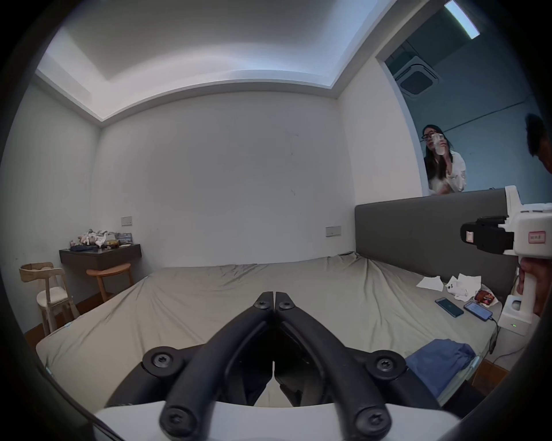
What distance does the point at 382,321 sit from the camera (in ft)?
1.552

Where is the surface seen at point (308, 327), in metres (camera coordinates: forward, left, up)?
(0.067, -0.015, -0.051)

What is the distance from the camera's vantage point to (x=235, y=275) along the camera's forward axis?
1175 mm

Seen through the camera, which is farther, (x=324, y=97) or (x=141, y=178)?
(x=324, y=97)

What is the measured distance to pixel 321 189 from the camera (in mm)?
1558

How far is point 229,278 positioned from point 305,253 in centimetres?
75.9

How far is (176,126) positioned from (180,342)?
6.099ft

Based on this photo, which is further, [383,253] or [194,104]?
[194,104]

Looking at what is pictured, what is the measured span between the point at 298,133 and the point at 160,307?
1.828 meters

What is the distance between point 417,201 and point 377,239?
51.9cm

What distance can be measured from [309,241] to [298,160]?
0.795m

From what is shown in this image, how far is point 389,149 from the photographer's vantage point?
1.028 m

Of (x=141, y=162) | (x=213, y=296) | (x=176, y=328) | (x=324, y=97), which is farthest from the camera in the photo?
(x=324, y=97)

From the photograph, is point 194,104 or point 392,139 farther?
point 194,104

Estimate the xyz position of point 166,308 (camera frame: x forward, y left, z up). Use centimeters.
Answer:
(62.9, 55.7, -44.3)

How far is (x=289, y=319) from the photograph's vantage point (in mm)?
74

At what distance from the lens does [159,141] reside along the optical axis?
1309mm

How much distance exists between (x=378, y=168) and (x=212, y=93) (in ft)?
6.182

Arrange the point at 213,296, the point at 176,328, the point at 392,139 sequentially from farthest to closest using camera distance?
1. the point at 392,139
2. the point at 213,296
3. the point at 176,328

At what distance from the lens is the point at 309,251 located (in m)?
1.545

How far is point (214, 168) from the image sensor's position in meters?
1.409

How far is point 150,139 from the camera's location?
4.227 feet

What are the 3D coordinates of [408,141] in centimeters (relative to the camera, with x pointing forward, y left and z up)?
(82.4, -93.8, 57.4)
